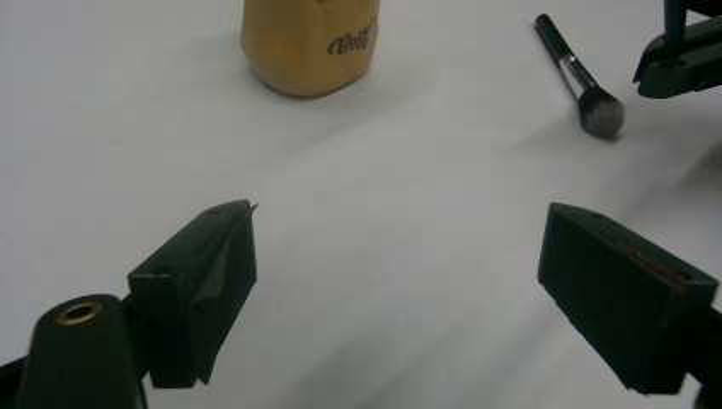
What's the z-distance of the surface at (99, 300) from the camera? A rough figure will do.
Maybe 63 millimeters.
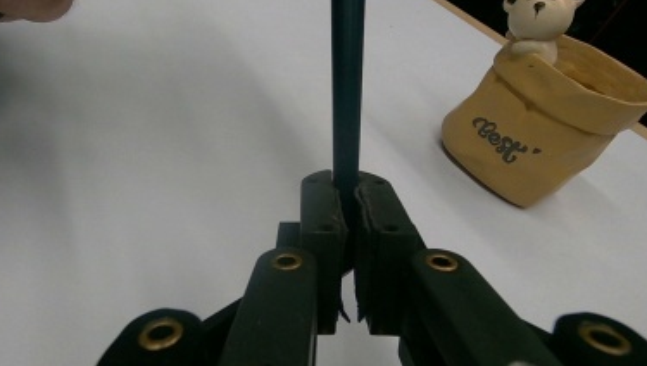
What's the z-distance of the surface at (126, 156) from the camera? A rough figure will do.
Maybe 180 millimeters.
